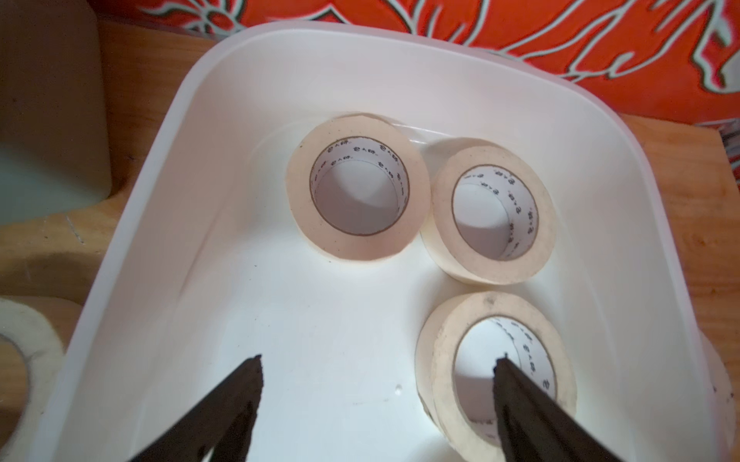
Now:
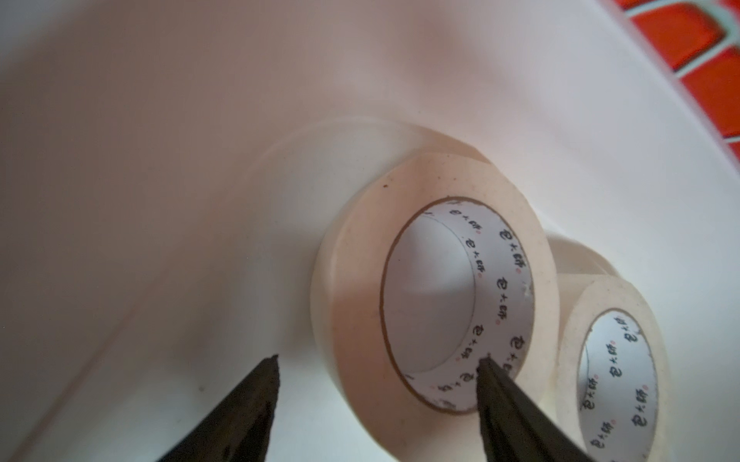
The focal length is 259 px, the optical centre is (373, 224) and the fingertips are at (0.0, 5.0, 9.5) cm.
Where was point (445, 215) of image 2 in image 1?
[356, 154]
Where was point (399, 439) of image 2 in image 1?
[336, 248]
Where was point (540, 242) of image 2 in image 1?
[406, 145]
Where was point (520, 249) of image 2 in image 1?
[392, 151]
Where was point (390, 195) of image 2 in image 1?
[304, 149]
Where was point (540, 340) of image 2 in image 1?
[416, 193]
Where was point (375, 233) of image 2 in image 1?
[303, 168]
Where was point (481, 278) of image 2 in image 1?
[394, 181]
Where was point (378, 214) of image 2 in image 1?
[302, 159]
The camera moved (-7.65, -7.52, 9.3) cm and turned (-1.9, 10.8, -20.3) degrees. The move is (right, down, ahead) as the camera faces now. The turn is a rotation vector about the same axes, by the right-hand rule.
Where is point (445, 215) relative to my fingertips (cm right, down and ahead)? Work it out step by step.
Match in image 1: (356, 154)
Lens distortion: small
Without the rotation = (356, 154) rotated by (1.9, -10.8, 20.3) degrees = (335, 133)
Shift in x = 335 - 445 = -110 px
Pixels from centre = 335 - 373 = -38 px
Depth = (focal length × move right - pixels from centre × move ahead) / shift = (259 × (-7.65) - (-38) × 9.3) / (-110) = (-1981.35 - (-353.4)) / (-110) = -1627.95 / (-110) = 14.8 cm
Right of the camera = (x - centre x) × depth / focal length = (445 - 373) × 14.8 / 259 = 4.1 cm
Down from the camera = (y - centre y) × depth / focal length = (215 - 224) × 14.8 / 259 = -0.5 cm
Offset = (right, down, depth) - fingertips = (4.1, -0.5, 14.8) - (0.0, 5.0, 9.5) = (4.1, -5.5, 5.3) cm
Between the fingers? no
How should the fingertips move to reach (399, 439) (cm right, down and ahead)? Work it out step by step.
Match in image 1: (336, 248)
Lens distortion: small
Without the rotation = (336, 248) rotated by (1.9, -10.8, 20.3) degrees = (280, 217)
Shift in y = 217 - 439 = -222 px
Pixels from centre = 217 - 224 = -7 px
Depth = (focal length × move down - pixels from centre × move ahead) / shift = (259 × (-7.52) - (-7) × 9.3) / (-222) = (-1947.68 - (-65.1)) / (-222) = -1882.58 / (-222) = 8.5 cm
Right of the camera ≈ 0.9 cm
Down from the camera ≈ 6.6 cm
Offset = (right, down, depth) - fingertips = (0.9, 6.6, 8.5) - (0.0, 5.0, 9.5) = (0.9, 1.6, -1.0) cm
Between the fingers? yes
